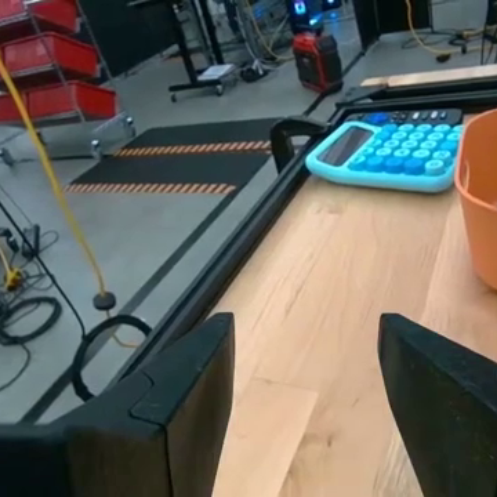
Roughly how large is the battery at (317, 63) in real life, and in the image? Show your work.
Actual size ≈ 36.5 cm
Edges: (317, 35), (317, 90)
Size in the image = 90 − 35 = 55 px
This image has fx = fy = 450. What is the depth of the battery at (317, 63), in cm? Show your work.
Distance = focal length × actual size ÷ size in the image = 450 × 36.5 ÷ 55 = 298.6 cm
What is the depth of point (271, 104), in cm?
333.6
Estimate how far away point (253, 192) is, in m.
2.279
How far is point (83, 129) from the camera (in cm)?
371.6
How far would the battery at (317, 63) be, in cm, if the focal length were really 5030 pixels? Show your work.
Distance = focal length × actual size ÷ size in the image = 5030 × 36.5 ÷ 55 = 3338.1 cm
